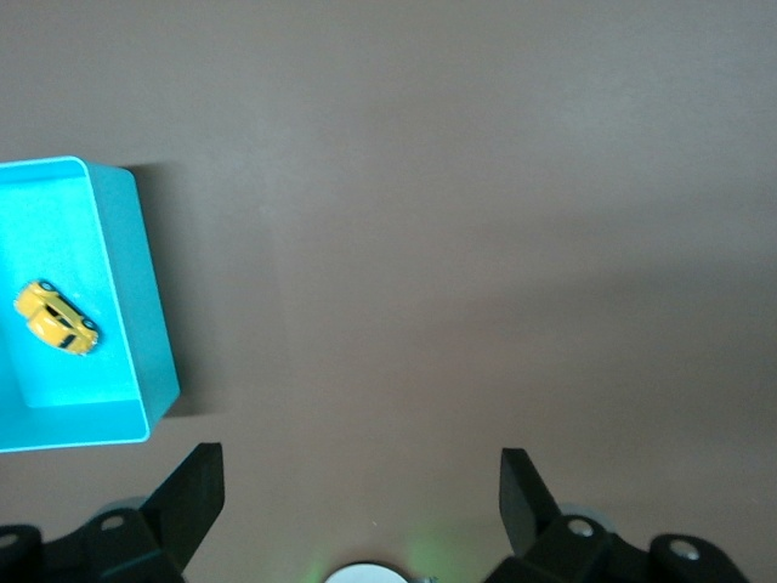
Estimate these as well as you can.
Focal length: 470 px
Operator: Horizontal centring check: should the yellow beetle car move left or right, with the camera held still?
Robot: Right
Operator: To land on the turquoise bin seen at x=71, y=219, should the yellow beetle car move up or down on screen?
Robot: Up
